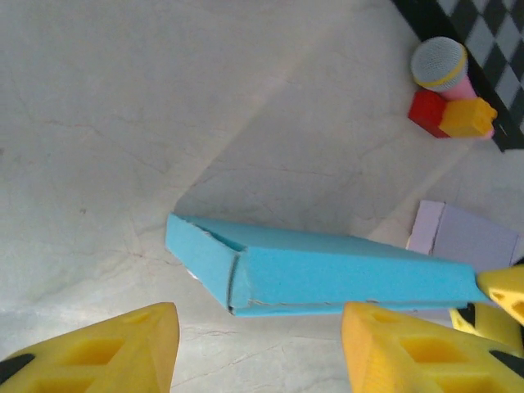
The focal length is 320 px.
### Test item: indicate whether the yellow brick located at (467, 118) is located left or right of the gripper. Answer in a sentence.
The answer is right.

### From the tips of the fingers, how far forward along the approach axis is the yellow brick located at (467, 118)? No need to be exact. Tell me briefly.
28 centimeters along the approach axis.

### Need depth of the paper box located at (260, 270) from the camera. No need to be exact. Tell me briefly.
Somewhere near 14 centimeters.

